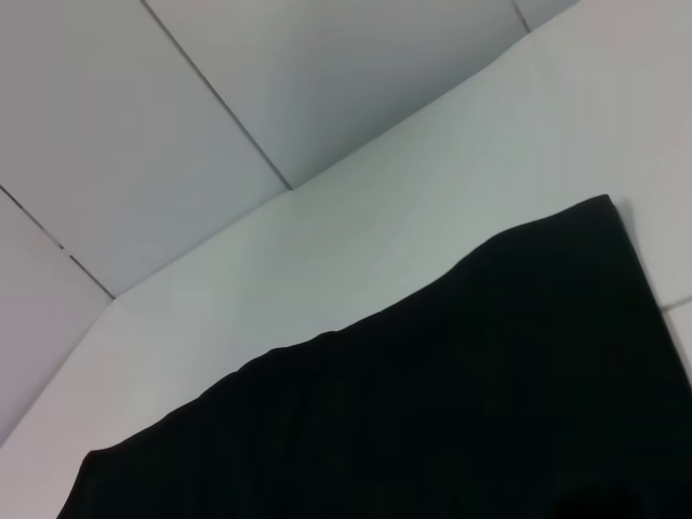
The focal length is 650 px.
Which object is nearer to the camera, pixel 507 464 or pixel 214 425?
pixel 507 464

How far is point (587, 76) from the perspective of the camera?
1.964ft

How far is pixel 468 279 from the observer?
443 millimetres

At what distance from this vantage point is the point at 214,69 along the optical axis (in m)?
0.882

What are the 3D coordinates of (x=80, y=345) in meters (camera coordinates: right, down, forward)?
(-0.443, 0.137, 1.076)

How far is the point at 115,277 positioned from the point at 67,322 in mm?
107

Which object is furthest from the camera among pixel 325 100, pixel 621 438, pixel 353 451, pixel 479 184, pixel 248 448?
pixel 325 100

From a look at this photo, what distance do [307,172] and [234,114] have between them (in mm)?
131

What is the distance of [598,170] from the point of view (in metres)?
0.460

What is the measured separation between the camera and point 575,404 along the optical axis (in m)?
0.305

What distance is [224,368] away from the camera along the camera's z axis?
2.034ft

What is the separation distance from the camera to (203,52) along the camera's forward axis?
87.0cm

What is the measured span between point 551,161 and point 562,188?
0.050m

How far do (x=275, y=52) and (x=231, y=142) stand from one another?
152 mm

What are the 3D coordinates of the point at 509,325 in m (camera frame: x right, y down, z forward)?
(0.092, 0.038, 0.383)

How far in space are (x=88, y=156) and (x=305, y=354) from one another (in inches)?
25.16

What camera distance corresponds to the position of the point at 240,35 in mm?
848

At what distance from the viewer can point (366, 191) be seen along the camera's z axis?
0.760 meters

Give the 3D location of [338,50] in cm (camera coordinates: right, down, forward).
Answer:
(-1.7, -27.0, 84.2)

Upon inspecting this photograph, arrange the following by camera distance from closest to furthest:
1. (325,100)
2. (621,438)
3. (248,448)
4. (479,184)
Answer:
(621,438), (248,448), (479,184), (325,100)

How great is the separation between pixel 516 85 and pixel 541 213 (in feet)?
0.925

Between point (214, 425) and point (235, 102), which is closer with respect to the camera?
point (214, 425)

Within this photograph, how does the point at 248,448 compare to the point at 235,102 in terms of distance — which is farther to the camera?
the point at 235,102
